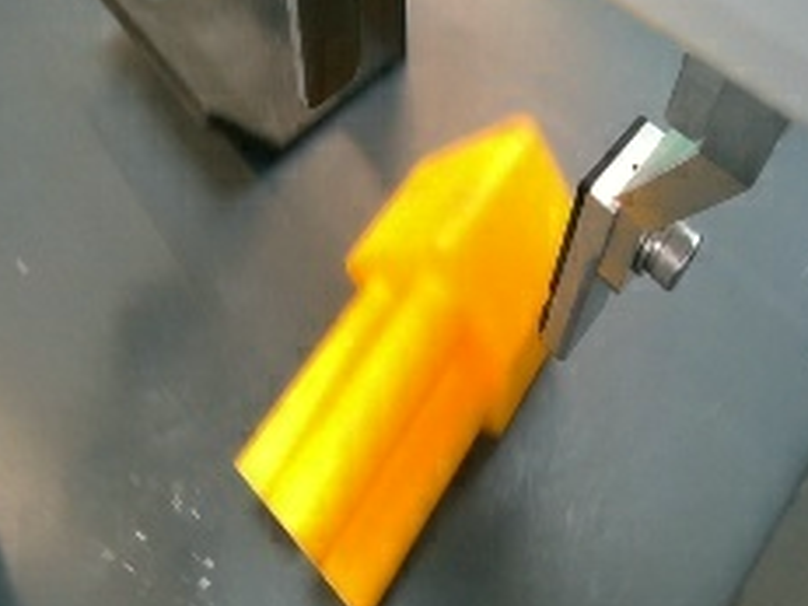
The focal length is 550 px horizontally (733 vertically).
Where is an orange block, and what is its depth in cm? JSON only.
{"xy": [435, 348], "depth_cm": 14.1}
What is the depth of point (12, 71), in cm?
28.0
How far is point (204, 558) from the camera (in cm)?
16.8
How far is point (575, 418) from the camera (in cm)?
18.5
